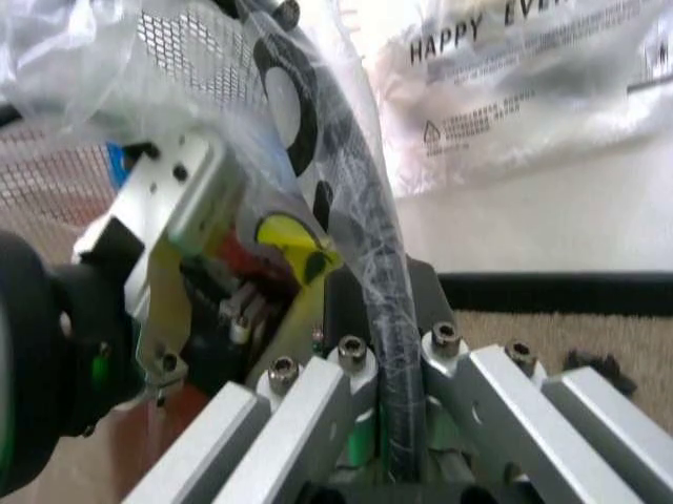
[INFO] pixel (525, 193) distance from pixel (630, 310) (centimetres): 18
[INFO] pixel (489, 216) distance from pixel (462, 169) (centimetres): 8
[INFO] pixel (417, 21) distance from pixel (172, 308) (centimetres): 31
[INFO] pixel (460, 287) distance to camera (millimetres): 489
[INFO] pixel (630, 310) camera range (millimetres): 403
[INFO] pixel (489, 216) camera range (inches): 16
